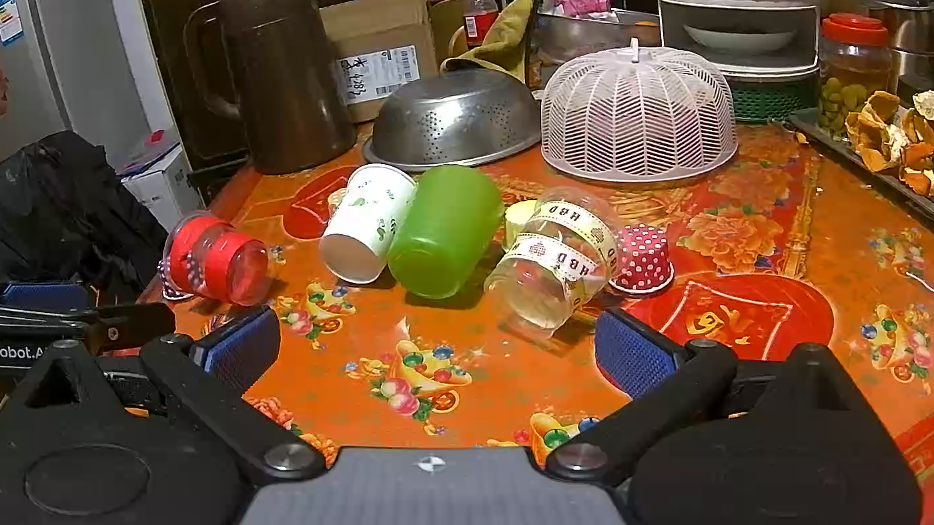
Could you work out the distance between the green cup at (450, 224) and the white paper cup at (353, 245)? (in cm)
Around 7.5 cm.
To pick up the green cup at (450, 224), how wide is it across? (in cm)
5.8 cm, roughly.
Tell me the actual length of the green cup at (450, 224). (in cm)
Around 9.9 cm, longest side.
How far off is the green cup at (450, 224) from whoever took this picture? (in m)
0.329 m from the camera.
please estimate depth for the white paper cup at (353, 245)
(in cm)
Its depth is about 35.3 cm.
